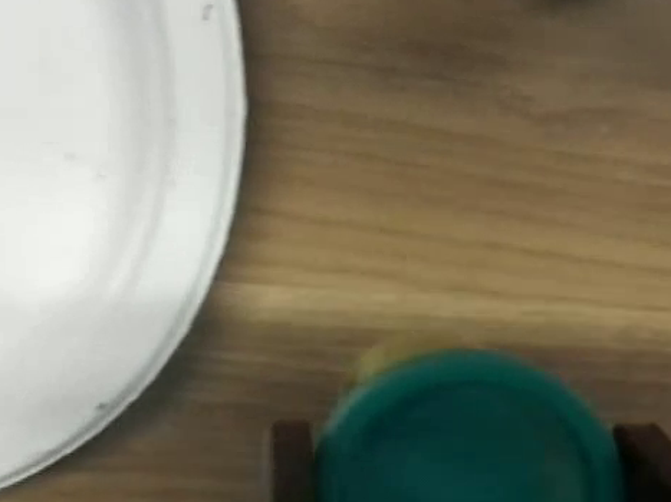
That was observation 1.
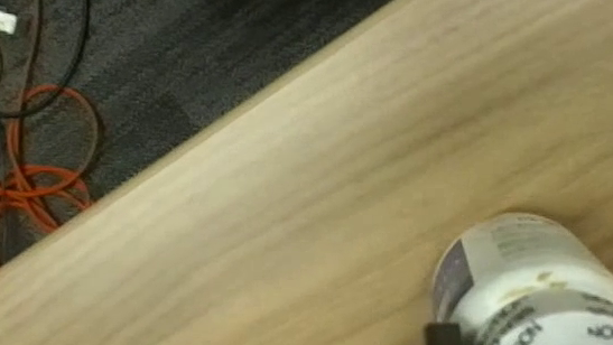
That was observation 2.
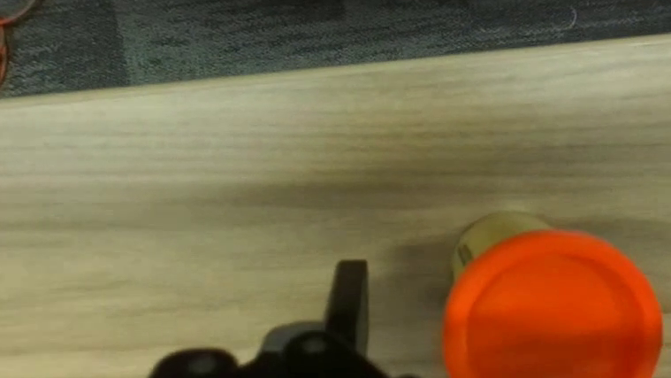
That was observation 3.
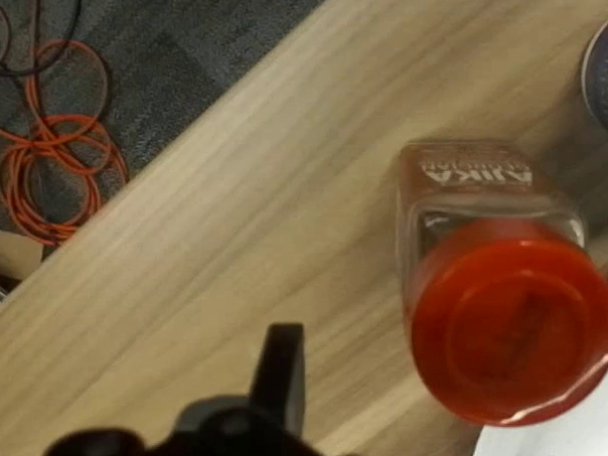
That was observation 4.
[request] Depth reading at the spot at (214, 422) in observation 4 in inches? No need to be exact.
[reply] 5 inches
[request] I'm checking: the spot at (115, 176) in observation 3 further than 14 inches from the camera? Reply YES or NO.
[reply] NO
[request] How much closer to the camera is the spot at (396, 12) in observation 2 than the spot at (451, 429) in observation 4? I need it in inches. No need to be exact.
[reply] 2 inches
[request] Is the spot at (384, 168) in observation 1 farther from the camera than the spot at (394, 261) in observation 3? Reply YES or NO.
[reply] YES
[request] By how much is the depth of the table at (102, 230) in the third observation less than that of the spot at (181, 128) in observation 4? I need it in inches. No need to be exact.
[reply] 45 inches
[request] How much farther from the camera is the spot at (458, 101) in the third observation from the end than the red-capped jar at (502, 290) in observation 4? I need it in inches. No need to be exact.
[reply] 3 inches
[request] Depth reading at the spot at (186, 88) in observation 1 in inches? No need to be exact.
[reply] 9 inches
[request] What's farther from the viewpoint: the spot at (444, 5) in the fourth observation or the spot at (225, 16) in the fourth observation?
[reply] the spot at (225, 16) in the fourth observation
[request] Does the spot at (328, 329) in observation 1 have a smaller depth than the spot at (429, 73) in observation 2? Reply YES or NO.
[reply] NO
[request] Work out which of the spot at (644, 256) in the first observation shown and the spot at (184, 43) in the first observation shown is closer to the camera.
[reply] the spot at (184, 43) in the first observation shown
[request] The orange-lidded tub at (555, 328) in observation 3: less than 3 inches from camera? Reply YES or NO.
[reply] NO
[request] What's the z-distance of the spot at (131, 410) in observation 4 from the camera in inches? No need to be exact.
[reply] 11 inches
